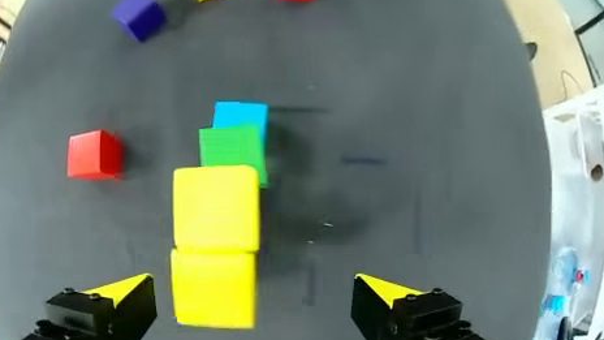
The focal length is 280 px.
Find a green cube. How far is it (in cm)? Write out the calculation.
Pixel: (233, 145)
Edge pixels: (200, 160), (263, 155)
Apparent span = √((263 - 200)² + (160 - 155)²) = 63 px
True span ≈ 2.9 cm
Depth = focal length · true span / apparent span = 280 · 2.9 / 63 = 12.9 cm
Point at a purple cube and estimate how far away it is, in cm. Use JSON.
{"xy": [141, 14], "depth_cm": 17.1}
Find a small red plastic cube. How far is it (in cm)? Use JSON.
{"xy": [94, 153], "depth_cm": 16.0}
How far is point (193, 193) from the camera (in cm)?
9.6
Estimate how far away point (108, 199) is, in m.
0.187
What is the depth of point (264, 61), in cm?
19.3
